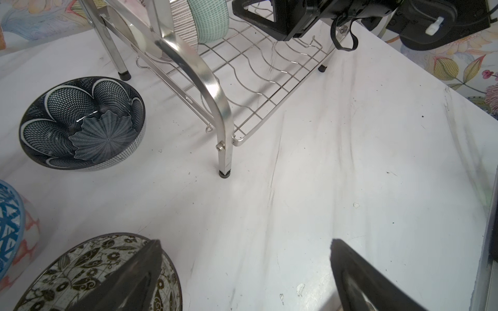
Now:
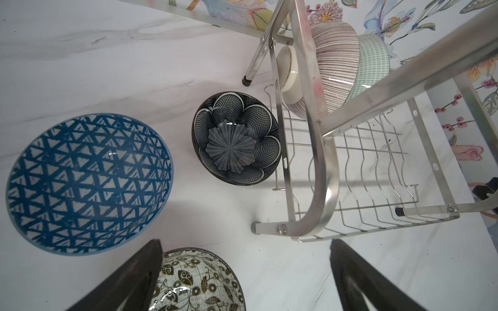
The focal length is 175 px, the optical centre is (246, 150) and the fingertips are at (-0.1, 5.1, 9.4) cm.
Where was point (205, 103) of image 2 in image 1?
[28, 114]
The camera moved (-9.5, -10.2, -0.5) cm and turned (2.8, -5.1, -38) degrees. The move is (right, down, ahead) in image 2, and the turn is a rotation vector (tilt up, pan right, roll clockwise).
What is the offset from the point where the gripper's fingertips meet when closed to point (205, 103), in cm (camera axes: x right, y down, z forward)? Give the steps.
Same point in image 1: (28, 114)
Lens distortion: small
Corrected for the turn = (28, 114) rotated by (-2.8, 5.1, 38) degrees = (124, 17)
Shift in y = 17 - 103 = -86 px
Pixels from centre = 17 - 150 = -133 px
Depth = (focal length * move down - pixels from centre * move ahead) / shift = (175 * (-10.2) - (-133) * (-0.5)) / (-86) = (-1785 - 66.5) / (-86) = -1851.5 / (-86) = 21.5 cm
Right of the camera ≈ -5.1 cm
Down from the camera ≈ -5.4 cm
From the fingertips = (right, down, depth) - fingertips = (-5.1, -5.4, 21.5) - (-0.1, 5.1, 9.4) = (-5.0, -10.5, 12.1) cm
If I closed now, would that point be between the fingertips? no
